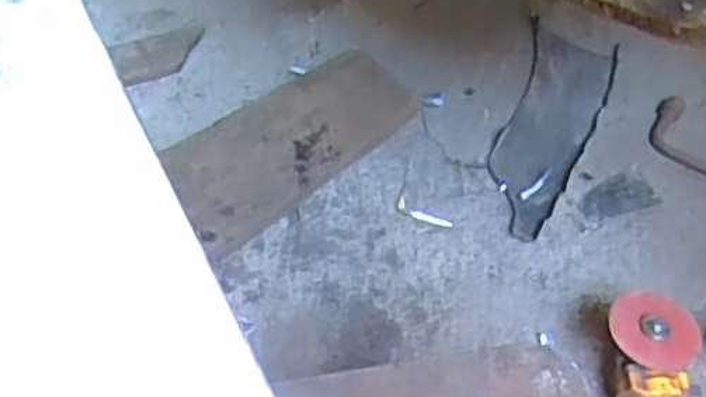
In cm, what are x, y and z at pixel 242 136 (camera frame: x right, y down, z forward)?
(-14.2, -7.9, 102.4)

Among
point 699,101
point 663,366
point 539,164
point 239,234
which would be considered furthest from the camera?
point 699,101

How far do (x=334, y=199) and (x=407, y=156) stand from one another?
12.8 centimetres

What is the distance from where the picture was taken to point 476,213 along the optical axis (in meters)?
1.010

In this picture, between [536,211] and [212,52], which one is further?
[212,52]

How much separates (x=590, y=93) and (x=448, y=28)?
25.1cm

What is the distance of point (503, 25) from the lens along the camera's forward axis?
1288mm

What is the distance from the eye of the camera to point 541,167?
41.61 inches

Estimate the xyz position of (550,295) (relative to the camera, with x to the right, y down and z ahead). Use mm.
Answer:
(233, 114, 941)

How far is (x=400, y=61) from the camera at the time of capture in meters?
1.212

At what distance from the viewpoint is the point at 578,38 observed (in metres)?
1.258

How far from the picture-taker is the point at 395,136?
1097mm

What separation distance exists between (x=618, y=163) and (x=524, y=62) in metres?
0.233

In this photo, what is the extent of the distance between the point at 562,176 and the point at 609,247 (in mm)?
115

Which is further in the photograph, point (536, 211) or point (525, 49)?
point (525, 49)

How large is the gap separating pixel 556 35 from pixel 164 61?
0.607m

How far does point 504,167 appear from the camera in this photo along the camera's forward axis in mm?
1059

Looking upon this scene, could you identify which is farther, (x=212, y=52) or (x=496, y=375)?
(x=212, y=52)

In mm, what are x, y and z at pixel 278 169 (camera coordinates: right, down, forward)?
(-93, -37, 1000)

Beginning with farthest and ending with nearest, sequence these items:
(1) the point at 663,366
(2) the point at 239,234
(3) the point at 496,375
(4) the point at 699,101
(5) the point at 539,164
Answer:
(4) the point at 699,101 → (5) the point at 539,164 → (2) the point at 239,234 → (1) the point at 663,366 → (3) the point at 496,375

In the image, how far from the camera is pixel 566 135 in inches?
43.59

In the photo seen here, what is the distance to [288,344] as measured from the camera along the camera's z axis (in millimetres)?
880

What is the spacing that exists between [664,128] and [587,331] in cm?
38.4
